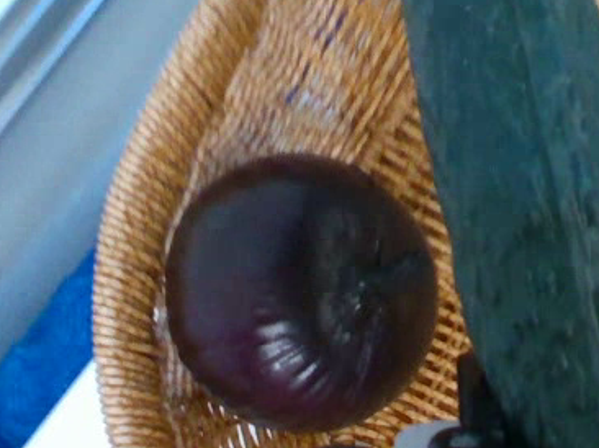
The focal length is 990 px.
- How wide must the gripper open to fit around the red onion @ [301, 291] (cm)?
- Approximately 7.7 centimetres
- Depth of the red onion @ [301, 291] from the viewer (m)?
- Approximately 0.262 metres
